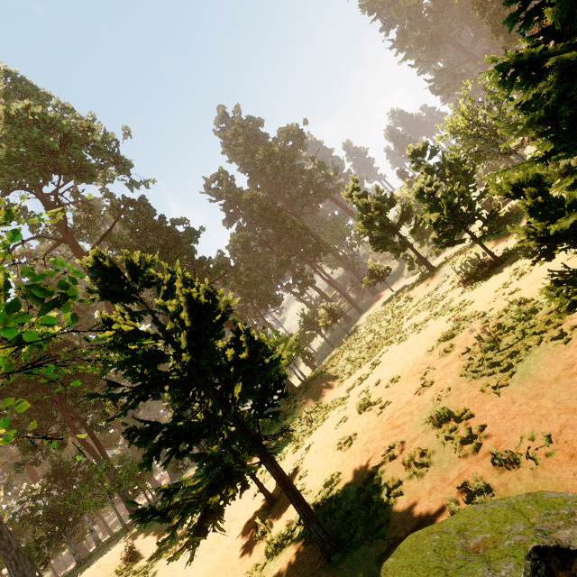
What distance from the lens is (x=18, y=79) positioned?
31.3 meters

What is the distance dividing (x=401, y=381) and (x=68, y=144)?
101ft

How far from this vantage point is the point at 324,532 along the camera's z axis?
20.3 ft

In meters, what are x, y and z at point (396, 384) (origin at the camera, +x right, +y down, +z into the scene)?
(4.39, 3.92, 11.77)

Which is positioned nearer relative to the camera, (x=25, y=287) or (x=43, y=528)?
(x=25, y=287)

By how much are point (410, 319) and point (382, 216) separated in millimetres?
11347

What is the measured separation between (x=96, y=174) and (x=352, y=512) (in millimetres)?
33859

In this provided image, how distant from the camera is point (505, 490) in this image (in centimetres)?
457

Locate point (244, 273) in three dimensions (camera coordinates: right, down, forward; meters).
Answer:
(-6.82, -2.32, 44.97)

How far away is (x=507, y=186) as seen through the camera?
4.83 m

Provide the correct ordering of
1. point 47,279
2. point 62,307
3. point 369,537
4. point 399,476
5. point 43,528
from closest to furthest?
point 62,307 < point 369,537 < point 399,476 < point 43,528 < point 47,279

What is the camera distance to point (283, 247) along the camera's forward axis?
48375mm

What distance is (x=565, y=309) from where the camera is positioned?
5227mm

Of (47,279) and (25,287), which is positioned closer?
(25,287)

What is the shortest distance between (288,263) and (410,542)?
43.9 m

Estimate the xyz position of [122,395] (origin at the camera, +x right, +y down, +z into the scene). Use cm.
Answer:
(-364, 234, 632)

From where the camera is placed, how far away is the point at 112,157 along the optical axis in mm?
30953

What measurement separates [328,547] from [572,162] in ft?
41.1

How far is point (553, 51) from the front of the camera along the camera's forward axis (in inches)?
76.4

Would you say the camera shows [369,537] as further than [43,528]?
No

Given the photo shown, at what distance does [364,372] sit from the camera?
17.0 meters

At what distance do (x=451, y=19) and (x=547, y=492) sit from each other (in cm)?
10337

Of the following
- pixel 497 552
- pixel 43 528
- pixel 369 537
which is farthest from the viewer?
pixel 43 528
